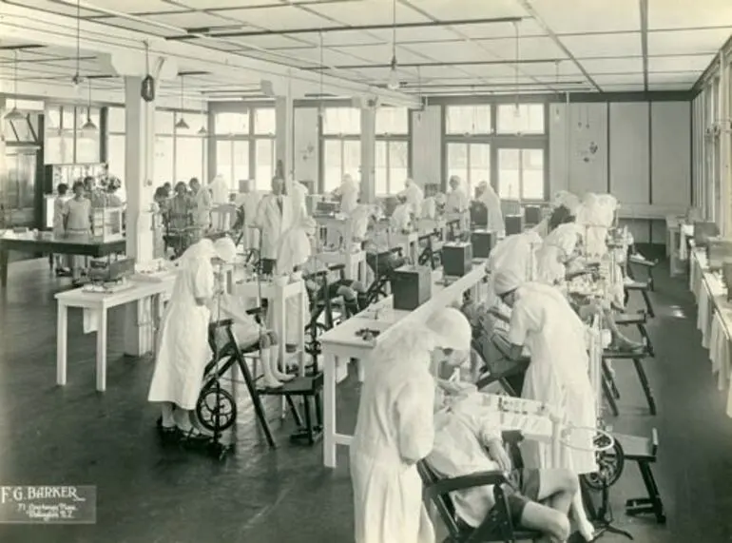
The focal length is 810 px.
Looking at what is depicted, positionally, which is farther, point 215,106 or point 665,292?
point 215,106

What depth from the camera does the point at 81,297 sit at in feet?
21.1

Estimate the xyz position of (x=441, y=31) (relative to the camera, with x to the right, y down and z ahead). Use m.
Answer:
(0.67, -2.11, 7.16)

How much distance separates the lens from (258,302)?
23.5ft

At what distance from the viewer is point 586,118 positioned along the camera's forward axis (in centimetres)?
1533

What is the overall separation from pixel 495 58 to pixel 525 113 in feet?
21.9

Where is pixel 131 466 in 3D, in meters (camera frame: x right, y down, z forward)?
(-1.37, 1.14, 4.76)

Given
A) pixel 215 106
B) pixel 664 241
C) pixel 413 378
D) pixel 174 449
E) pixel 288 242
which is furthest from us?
pixel 215 106

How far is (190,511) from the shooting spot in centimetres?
415

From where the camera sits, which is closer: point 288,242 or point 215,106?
point 288,242

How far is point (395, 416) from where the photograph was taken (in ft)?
9.59

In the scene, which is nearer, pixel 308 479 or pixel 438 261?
pixel 308 479

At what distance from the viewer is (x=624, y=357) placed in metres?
5.68

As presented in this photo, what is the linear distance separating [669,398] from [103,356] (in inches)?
170

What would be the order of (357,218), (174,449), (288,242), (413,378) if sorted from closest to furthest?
(413,378), (174,449), (288,242), (357,218)

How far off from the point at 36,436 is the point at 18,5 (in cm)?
308

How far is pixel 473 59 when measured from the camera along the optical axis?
957cm

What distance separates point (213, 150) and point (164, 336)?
13733 mm

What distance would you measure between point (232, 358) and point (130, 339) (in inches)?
95.6

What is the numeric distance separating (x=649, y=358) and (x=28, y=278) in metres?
8.50

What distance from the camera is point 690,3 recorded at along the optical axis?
5781mm

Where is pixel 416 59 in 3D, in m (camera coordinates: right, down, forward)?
(0.59, -2.47, 9.47)

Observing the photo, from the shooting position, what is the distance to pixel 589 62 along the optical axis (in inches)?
383
